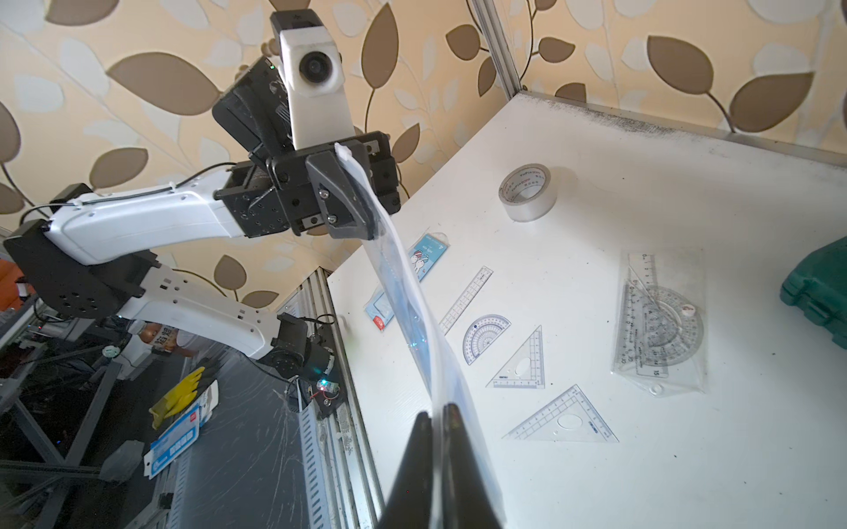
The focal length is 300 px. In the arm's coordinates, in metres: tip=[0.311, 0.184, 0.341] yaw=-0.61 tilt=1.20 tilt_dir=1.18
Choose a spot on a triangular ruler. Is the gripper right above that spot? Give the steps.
Triangular ruler: pixel (522, 373)
Going straight down, the gripper lands at: (585, 491)
Offset right in the picture ≈ -0.043 m
Offset up in the picture ≈ 0.124 m
Picture right, in the arm's axes = (cos(yaw), sin(yaw)) = (cos(-0.61), sin(-0.61)) = (0.820, -0.573)
Picture up, in the arm's axes = (-sin(yaw), cos(yaw)) = (0.573, 0.820)
Move = offset right × picture right + offset up × picture up = -0.043 × (0.820, -0.573) + 0.124 × (0.573, 0.820) = (0.036, 0.126) m
Target = tip + move = (0.311, 0.184) + (0.036, 0.126) = (0.347, 0.310) m
Distance to move = √(0.036² + 0.126²) = 0.131 m
Lined up (within 0.02 m)? 0.131 ≥ 0.02, so no
